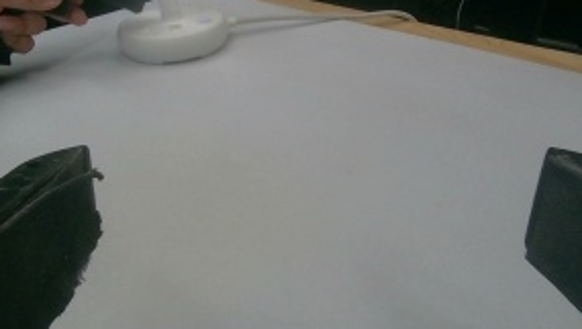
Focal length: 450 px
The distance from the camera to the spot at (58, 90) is 0.393 m.
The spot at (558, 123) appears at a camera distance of 0.324 m.
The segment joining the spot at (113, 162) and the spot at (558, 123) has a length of 0.314 m.
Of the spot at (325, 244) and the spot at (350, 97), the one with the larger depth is the spot at (350, 97).
